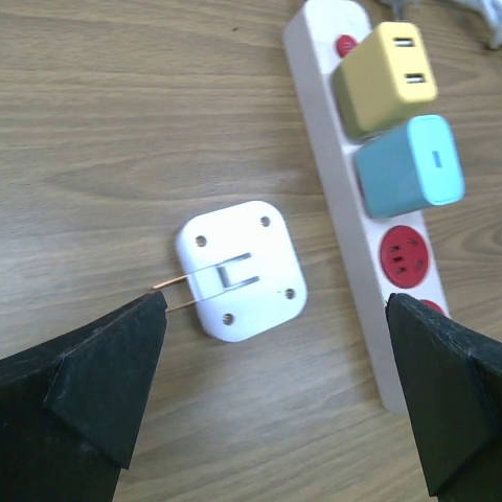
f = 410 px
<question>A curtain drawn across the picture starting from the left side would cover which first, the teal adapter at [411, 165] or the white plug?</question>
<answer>The white plug</answer>
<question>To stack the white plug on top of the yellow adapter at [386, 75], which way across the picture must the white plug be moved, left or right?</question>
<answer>Right</answer>
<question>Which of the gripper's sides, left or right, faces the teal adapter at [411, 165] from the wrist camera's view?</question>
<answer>Right</answer>
